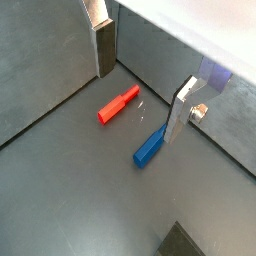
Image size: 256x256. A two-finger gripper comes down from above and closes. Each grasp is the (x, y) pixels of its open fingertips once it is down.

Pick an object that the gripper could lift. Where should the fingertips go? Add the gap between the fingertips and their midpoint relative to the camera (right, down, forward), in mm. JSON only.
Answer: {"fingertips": [[112, 95], [129, 118]], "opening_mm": 61, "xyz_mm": [-10, -35, 326]}

